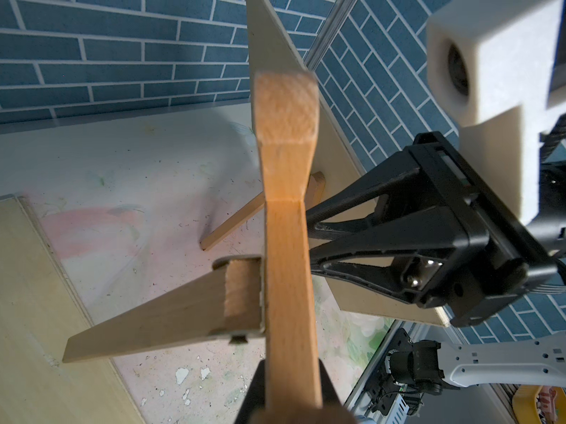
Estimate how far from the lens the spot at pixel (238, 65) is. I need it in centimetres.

62.0 centimetres

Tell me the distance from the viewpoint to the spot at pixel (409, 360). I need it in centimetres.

49.7 centimetres

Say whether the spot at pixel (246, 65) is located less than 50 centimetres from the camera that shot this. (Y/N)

N

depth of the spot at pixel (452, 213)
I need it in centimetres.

11.3 centimetres

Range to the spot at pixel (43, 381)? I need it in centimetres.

29.0 centimetres

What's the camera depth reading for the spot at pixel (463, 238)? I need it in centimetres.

10.5 centimetres

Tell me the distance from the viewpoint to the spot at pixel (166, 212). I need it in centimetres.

46.3 centimetres

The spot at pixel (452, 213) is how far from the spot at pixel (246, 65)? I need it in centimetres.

65.7 centimetres

